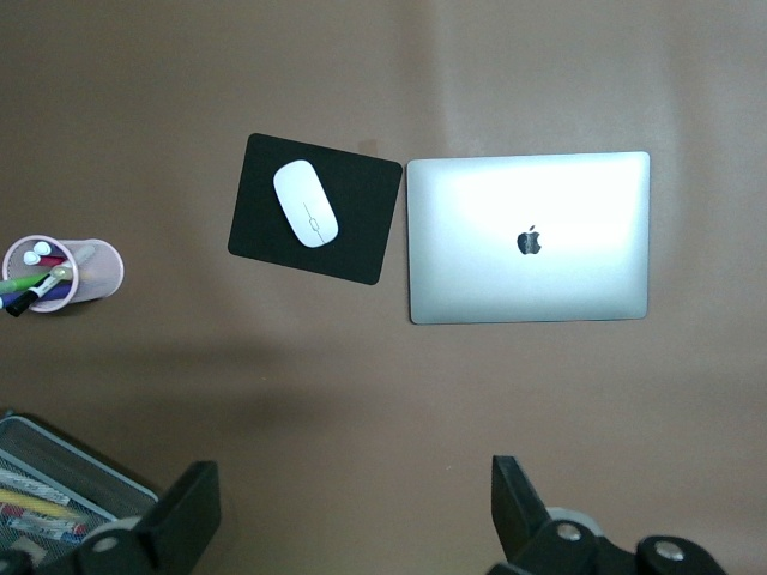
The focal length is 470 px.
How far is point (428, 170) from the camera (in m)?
0.59
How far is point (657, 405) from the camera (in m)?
0.61
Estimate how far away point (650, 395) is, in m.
0.61
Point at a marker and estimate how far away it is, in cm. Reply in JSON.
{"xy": [32, 258], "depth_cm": 50.8}
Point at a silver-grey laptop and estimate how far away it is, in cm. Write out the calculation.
Location: (523, 238)
Edge pixels: (409, 241), (648, 235)
Size in the image = √((648 - 409)² + (241 - 235)²) = 239 px
Real size ≈ 30.0 cm
Depth = focal length × real size / size in the image = 470 × 30.0 / 239 = 59.0 cm
